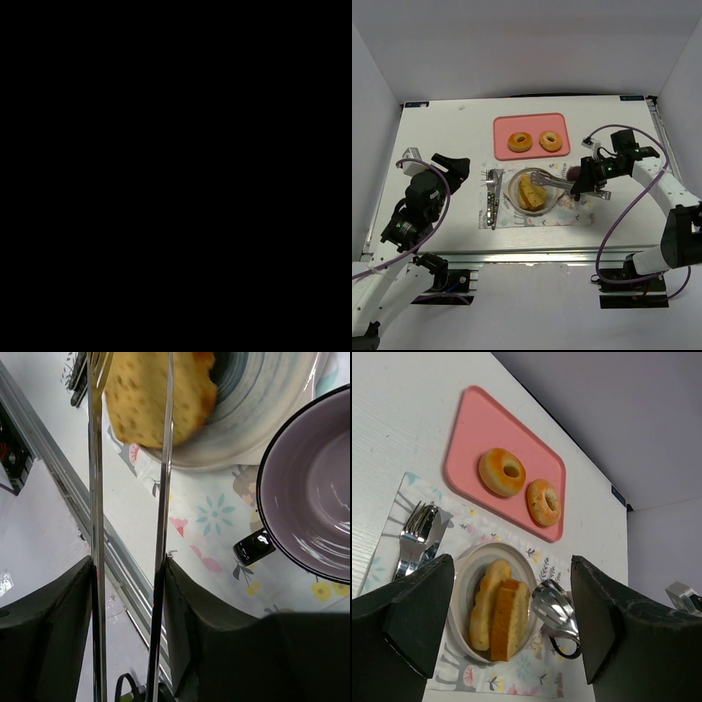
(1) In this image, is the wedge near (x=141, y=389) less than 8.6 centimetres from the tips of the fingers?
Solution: no
